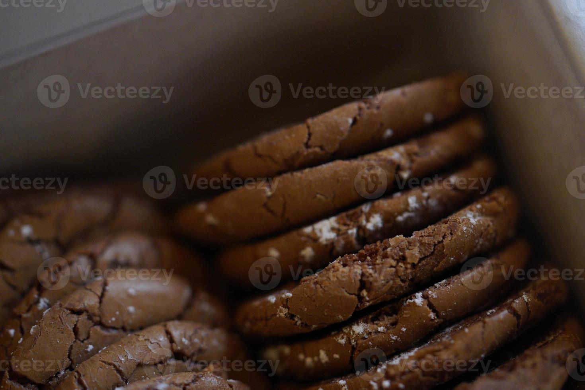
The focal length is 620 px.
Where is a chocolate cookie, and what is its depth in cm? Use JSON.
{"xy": [326, 188], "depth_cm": 13.9}
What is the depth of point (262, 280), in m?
0.151
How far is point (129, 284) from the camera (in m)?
0.142
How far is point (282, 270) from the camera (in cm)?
14.6
